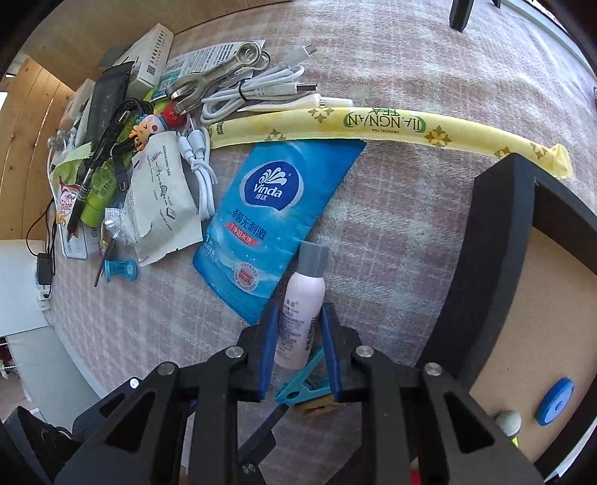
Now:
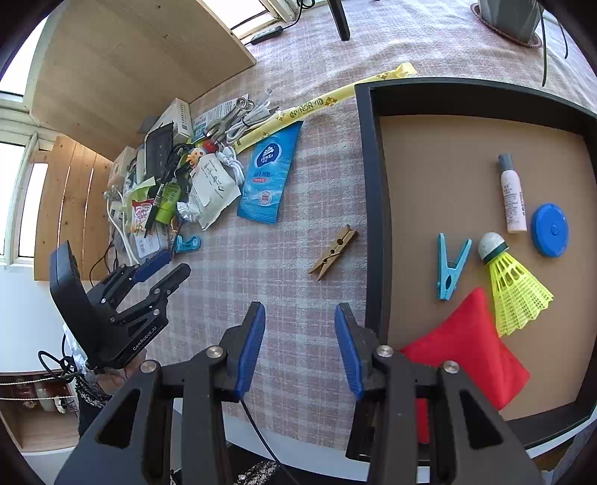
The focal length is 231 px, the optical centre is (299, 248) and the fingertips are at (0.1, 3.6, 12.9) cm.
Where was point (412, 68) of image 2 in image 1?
[568, 163]
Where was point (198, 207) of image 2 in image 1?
[133, 231]
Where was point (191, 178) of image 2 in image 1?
[131, 170]
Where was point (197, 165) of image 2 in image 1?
[144, 147]
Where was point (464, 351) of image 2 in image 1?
out of view
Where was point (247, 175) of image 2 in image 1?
[222, 205]
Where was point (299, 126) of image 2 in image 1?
[355, 152]
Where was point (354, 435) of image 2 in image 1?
out of view
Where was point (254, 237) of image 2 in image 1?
[215, 315]
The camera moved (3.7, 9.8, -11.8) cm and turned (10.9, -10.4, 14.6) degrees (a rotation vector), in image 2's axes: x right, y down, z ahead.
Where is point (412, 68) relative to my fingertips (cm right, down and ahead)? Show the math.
Match in image 1: (568, 163)
Lens distortion: too large to triangulate
Estimated depth ≈ 15.2 cm
Right of the camera ≈ 11.0 cm
Down from the camera ≈ -17.6 cm
Offset = (right, down, depth) - fingertips = (11.0, -17.6, 15.2) - (0.1, 3.6, 12.9) = (10.9, -21.2, 2.3) cm
Between the fingers? no
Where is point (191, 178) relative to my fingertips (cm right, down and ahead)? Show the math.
Match in image 1: (131, 170)
Lens distortion: noticeable, but triangulation still works here
Corrected for the turn = (131, 170) rotated by (-10.9, 10.4, -14.6) degrees = (185, 255)
Parallax in y = 255 - 178 = 77 px
Pixels from centre = 255 - 248 = 7 px
Depth = (focal length · move down - pixels from centre · move ahead) / parallax = (231 · 9.8 - 7 · (-11.8)) / 77 = (2263.8 - (-82.6)) / 77 = 2346.4 / 77 = 30.5 cm
Right of the camera ≈ -16.1 cm
Down from the camera ≈ -10.4 cm
Offset = (right, down, depth) - fingertips = (-16.1, -10.4, 30.5) - (0.1, 3.6, 12.9) = (-16.2, -14.0, 17.6) cm
Between the fingers? no
